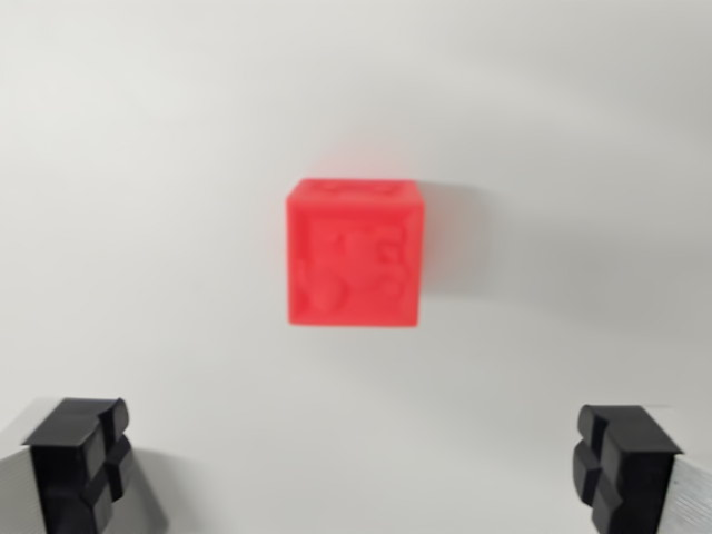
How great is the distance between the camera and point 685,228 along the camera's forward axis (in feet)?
0.892

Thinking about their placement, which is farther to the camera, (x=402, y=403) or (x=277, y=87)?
(x=402, y=403)

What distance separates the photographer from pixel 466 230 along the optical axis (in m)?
0.272

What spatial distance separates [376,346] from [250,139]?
0.119 meters

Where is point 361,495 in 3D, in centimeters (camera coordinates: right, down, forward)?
(-0.2, 12.7, 31.6)

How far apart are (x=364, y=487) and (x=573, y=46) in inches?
9.72

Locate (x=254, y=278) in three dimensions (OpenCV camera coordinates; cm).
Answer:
(-5.5, 0.5, 28.0)

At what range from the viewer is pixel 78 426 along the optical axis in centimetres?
9.4

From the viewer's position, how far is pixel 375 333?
28.8 cm

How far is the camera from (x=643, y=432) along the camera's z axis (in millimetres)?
95

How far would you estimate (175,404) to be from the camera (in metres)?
0.300

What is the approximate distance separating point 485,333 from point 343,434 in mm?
94

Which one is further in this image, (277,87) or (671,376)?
(671,376)

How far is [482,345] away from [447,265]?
4.7cm

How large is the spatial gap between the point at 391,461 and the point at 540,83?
206mm

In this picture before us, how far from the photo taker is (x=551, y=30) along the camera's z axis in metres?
0.247

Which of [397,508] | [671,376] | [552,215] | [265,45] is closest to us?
[265,45]

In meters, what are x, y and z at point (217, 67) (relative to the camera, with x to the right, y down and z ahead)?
(-0.066, -0.090, 0.252)

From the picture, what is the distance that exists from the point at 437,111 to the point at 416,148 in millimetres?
19

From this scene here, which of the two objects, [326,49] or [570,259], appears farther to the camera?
[570,259]

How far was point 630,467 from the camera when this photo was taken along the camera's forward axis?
3.53 inches

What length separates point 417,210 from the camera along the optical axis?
21.9cm

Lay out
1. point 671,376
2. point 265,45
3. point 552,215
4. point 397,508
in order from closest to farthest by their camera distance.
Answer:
point 265,45 < point 552,215 < point 671,376 < point 397,508
